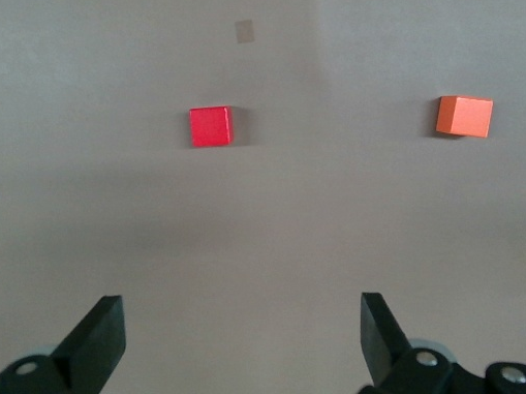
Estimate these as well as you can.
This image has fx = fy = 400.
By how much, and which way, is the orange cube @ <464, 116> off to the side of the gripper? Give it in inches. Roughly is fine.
Right 10 in
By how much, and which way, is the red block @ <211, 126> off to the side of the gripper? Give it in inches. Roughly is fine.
Left 3 in
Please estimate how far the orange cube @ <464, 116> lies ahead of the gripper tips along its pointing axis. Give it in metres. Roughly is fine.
0.35 m
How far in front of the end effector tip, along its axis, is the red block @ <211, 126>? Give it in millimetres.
363 mm
